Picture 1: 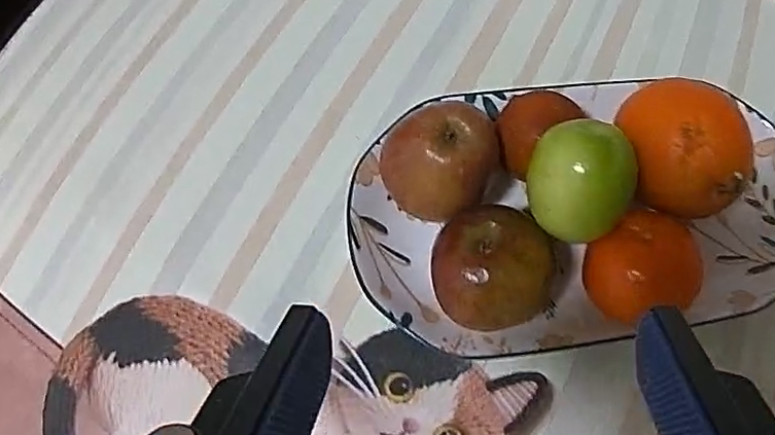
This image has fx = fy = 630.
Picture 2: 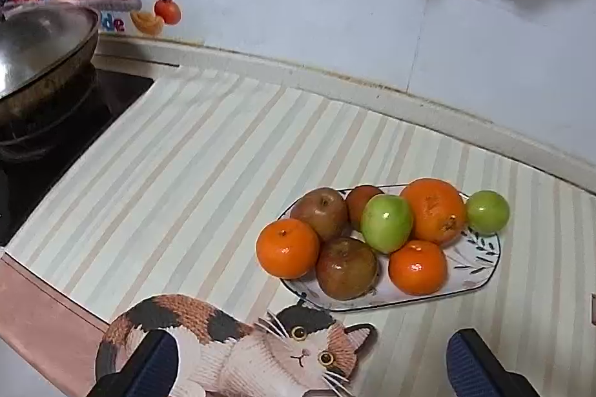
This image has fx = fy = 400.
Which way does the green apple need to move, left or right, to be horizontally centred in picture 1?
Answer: left
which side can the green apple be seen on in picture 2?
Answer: right
